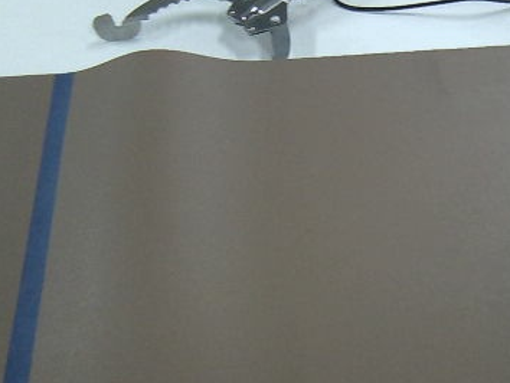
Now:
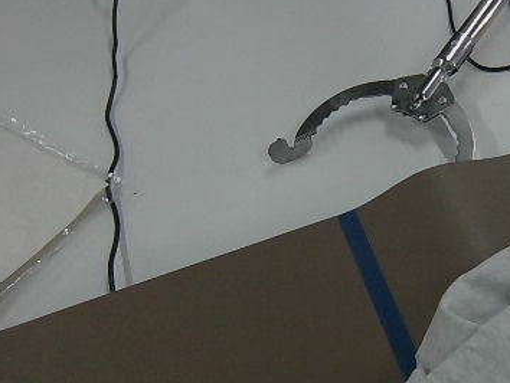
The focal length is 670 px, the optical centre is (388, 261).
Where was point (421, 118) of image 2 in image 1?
[250, 30]
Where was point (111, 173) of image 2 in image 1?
out of view
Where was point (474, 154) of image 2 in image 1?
hidden
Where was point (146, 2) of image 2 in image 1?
out of view
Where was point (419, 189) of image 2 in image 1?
[138, 66]
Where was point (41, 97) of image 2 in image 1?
out of view
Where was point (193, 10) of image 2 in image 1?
out of view
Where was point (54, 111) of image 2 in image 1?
out of view
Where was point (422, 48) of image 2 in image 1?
out of view
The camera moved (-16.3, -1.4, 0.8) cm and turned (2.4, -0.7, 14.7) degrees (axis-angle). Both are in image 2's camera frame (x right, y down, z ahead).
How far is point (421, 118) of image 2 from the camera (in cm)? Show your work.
Same point in image 1: (250, 30)
Lens distortion: small
Corrected for the turn = (250, 30) rotated by (-2.4, 0.7, -14.7) degrees = (210, 102)
Shift in x = 210 - 421 = -211 px
Pixels from centre = 210 - 388 = -178 px
Depth = (focal length * move right - pixels from centre * move ahead) / shift = (670 * (-16.3) - (-178) * 0.8) / (-211) = (-10921 - (-142.4)) / (-211) = -10778.6 / (-211) = 51.1 cm
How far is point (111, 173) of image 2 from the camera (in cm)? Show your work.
Same point in image 1: out of view, so can't triangulate
Depth by eye: about 53.2 cm
